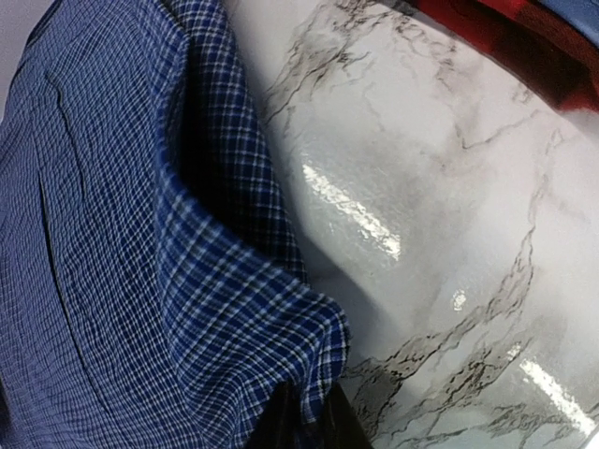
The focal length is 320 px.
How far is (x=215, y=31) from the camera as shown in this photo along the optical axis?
13.3cm

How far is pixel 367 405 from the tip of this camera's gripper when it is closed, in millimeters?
35

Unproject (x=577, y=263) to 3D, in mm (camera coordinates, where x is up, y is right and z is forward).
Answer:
(-12, 102, 88)

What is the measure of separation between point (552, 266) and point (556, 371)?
42mm

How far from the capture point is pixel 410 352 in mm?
109

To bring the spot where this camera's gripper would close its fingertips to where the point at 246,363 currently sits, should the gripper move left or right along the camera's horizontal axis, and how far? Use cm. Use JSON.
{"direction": "left", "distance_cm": 2.4}

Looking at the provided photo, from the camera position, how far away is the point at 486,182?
10.3 cm

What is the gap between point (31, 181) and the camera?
225mm

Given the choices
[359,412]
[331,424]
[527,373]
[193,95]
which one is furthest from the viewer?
[193,95]

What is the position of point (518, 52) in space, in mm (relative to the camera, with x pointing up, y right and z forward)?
(70, 84, 92)

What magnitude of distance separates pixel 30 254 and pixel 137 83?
19.4 cm

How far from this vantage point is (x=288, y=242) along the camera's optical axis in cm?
12.4

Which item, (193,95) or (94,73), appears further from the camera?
(94,73)

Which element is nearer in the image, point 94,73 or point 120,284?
point 120,284

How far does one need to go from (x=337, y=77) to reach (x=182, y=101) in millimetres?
71

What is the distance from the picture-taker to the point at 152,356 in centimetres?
15.1

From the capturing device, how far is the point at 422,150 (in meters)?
0.113

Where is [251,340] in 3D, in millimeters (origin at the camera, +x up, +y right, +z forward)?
(-41, -20, 112)

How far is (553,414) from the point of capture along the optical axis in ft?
0.275

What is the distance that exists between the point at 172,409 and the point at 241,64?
0.600 feet

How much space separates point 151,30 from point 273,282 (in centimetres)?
16.9

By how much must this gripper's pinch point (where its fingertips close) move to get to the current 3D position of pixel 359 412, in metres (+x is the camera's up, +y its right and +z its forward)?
(-0.021, 0.021, 0.020)

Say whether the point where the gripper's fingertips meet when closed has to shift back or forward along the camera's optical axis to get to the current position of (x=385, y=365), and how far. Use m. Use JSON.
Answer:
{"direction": "forward", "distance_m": 0.019}

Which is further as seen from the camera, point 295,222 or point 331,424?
point 295,222

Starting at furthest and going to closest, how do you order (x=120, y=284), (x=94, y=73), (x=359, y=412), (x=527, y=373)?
1. (x=94, y=73)
2. (x=120, y=284)
3. (x=359, y=412)
4. (x=527, y=373)

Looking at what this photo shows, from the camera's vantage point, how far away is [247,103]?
13.1 cm

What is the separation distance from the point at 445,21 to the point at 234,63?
98 millimetres
